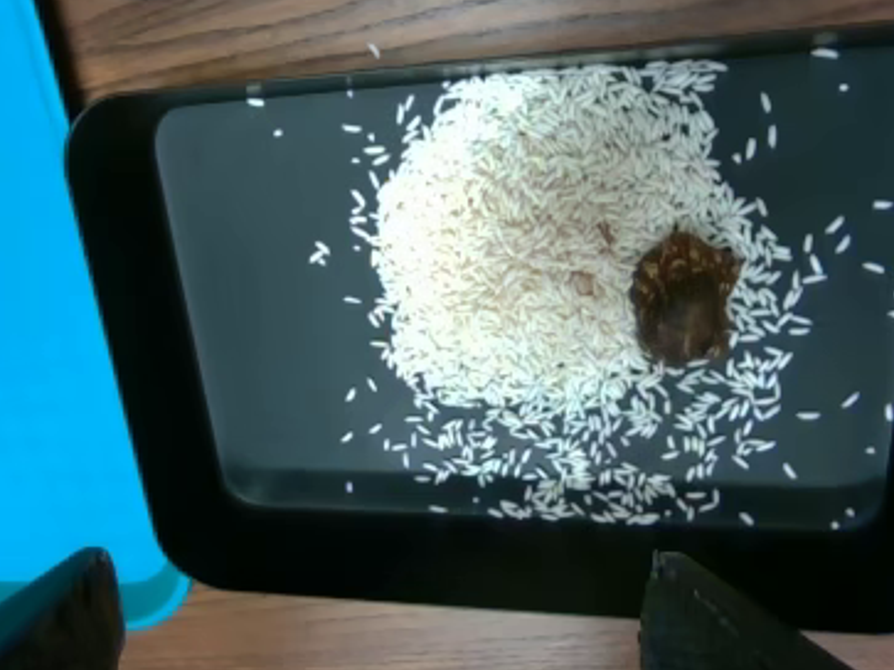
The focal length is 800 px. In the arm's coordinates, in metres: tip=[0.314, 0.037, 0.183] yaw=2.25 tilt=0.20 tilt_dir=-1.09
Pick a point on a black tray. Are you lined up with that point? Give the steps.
Black tray: at (213, 195)
Going straight down, the gripper lands at: (492, 200)
Error right in the image ≈ -0.099 m
Error up in the image ≈ -0.005 m
Image right, in the arm's axes = (cos(yaw), sin(yaw)) = (cos(2.25), sin(2.25)) = (-0.628, 0.778)
Image up, in the arm's axes = (-sin(yaw), cos(yaw)) = (-0.778, -0.628)
Move = error right × image right + error up × image up = -0.099 × (-0.628, 0.778) + (-0.005) × (-0.778, -0.628) = (0.066, -0.074) m
New position = tip + move = (0.314, 0.037) + (0.066, -0.074) = (0.380, -0.037) m
Length of the move = √(0.066² + (-0.074)²) = 0.099 m
Lined up (within 0.02 m)? 0.099 ≥ 0.02, so no
